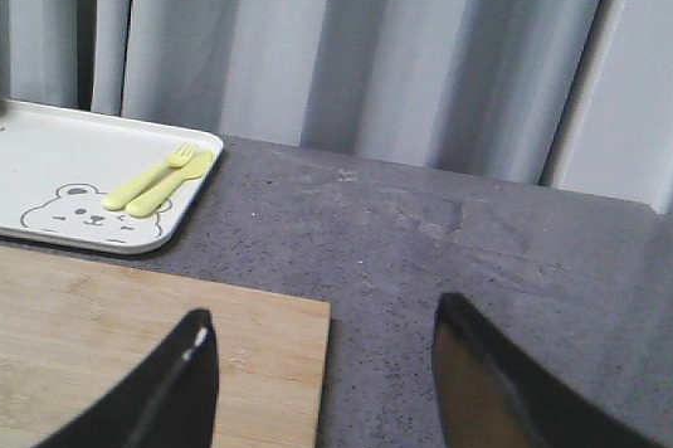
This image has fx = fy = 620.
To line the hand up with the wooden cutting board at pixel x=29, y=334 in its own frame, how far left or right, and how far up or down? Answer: left by 18 cm / down by 15 cm
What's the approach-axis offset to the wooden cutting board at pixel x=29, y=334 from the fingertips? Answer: 22 cm
